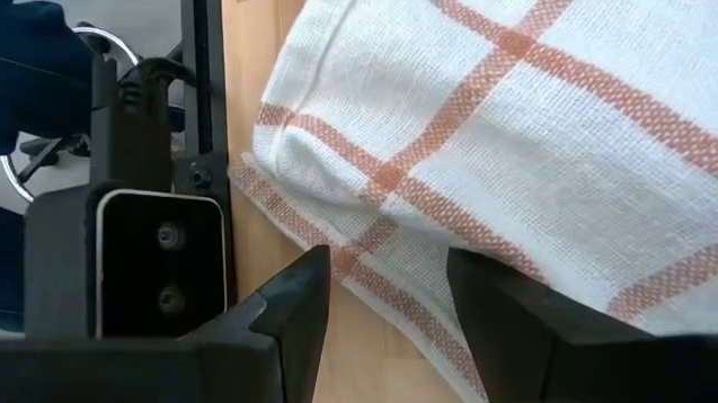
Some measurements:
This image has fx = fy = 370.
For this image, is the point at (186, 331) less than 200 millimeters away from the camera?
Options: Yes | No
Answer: Yes
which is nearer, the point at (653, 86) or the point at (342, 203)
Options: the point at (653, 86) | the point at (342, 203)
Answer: the point at (653, 86)
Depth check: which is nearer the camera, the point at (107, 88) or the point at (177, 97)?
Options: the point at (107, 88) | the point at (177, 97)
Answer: the point at (107, 88)
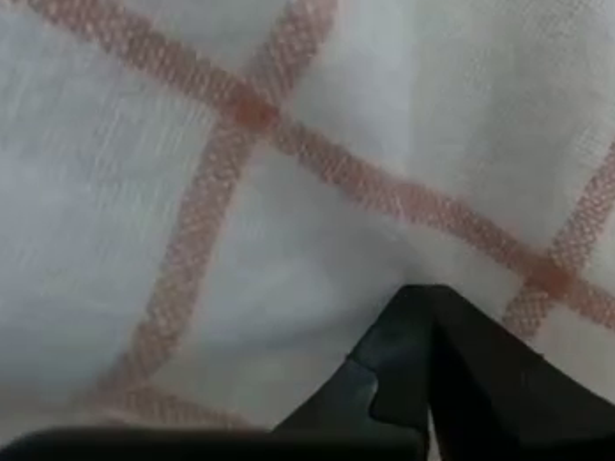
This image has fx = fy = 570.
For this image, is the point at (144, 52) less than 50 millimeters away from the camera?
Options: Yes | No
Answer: No
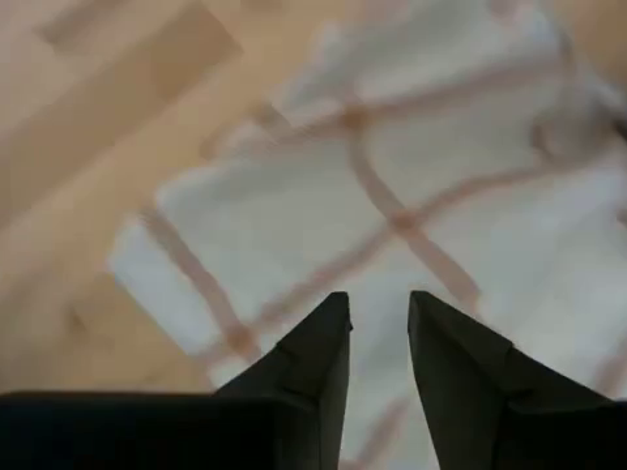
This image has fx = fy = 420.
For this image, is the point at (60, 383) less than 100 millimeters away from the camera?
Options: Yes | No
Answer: No
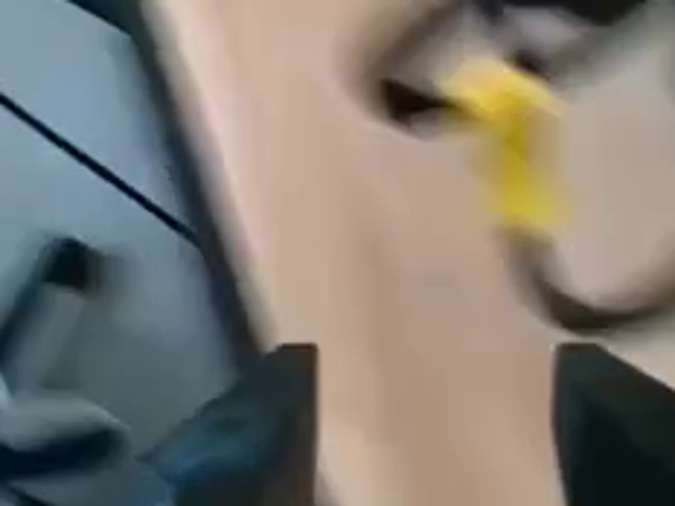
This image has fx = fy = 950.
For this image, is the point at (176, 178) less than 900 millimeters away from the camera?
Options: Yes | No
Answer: Yes
